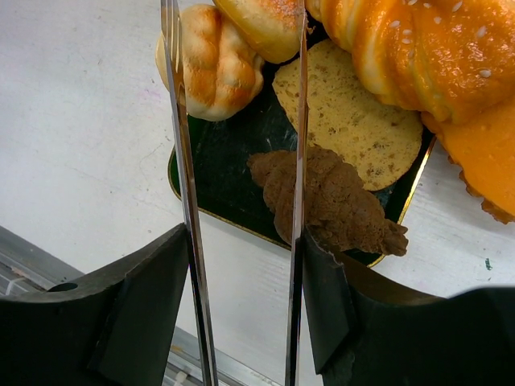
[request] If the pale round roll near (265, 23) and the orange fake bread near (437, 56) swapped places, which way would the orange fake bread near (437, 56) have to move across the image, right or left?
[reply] left
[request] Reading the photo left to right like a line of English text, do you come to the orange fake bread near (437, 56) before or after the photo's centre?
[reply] after
